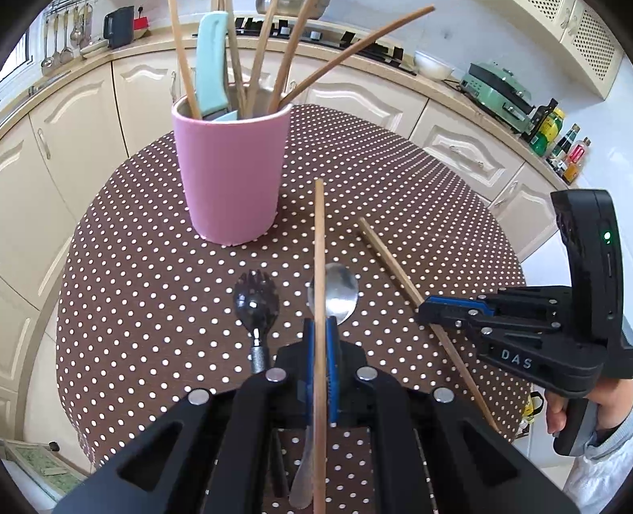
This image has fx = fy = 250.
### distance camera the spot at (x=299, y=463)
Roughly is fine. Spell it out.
Twelve centimetres

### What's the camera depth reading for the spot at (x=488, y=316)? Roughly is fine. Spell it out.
Thirteen centimetres

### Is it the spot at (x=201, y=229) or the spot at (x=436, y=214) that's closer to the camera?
The spot at (x=201, y=229)

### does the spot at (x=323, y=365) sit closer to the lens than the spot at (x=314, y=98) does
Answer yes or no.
Yes

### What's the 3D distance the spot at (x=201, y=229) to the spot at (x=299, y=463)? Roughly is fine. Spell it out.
Nineteen centimetres

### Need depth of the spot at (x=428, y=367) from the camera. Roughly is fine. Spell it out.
Seventeen centimetres

